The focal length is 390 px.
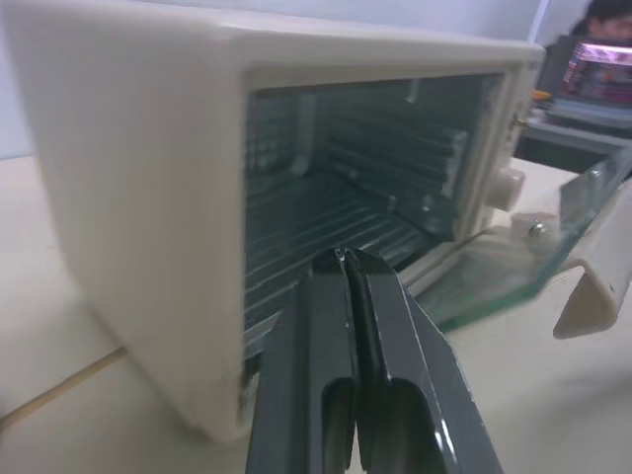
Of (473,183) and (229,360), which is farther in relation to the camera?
(473,183)

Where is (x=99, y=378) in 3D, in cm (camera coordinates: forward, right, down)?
(21.2, -12.0, 7.7)

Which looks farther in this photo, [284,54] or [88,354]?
[88,354]

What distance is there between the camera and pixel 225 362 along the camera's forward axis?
0.417ft

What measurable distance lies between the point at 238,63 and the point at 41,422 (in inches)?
7.82

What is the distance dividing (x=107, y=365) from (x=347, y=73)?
0.670 ft

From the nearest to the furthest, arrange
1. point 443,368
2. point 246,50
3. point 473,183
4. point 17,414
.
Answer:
point 443,368 < point 246,50 < point 17,414 < point 473,183

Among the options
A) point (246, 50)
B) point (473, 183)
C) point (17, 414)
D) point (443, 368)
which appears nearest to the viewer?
point (443, 368)

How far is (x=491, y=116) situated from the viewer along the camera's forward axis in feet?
0.861

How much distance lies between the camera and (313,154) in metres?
0.389

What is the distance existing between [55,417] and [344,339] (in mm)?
199

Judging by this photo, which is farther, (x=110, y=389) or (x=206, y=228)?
(x=110, y=389)

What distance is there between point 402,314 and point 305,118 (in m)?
0.329

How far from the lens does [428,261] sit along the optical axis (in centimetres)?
28.1

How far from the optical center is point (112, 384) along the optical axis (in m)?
0.211

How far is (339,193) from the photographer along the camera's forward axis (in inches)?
14.77

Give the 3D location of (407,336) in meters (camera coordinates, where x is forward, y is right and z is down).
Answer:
(0.064, 0.015, 0.016)

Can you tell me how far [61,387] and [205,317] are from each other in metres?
0.144

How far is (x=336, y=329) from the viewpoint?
6.4 centimetres

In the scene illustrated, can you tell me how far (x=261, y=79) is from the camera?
10.1 centimetres

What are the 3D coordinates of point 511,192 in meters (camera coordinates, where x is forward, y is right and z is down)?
(0.307, 0.154, -0.037)

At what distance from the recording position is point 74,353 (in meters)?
0.223

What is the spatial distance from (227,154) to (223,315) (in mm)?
48
